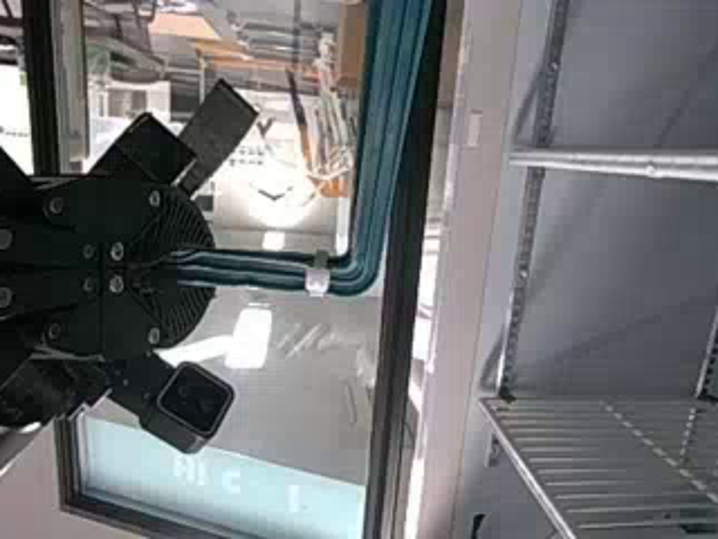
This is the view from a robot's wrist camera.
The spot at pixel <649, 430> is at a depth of 60.2 centimetres.
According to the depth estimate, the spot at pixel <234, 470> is 146.8 centimetres from the camera.
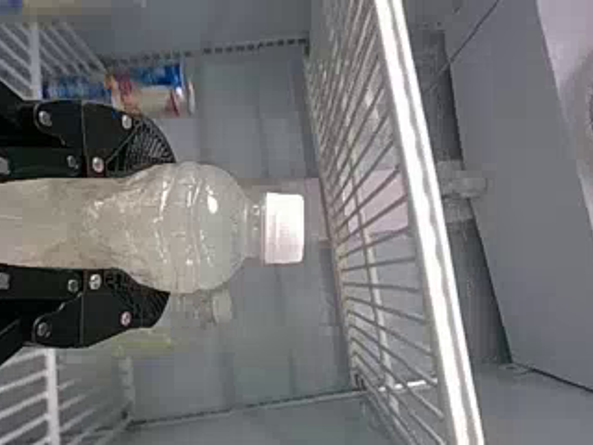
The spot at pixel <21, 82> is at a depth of 35.7 centimetres.
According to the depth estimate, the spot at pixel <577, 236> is 36.3 centimetres from the camera.
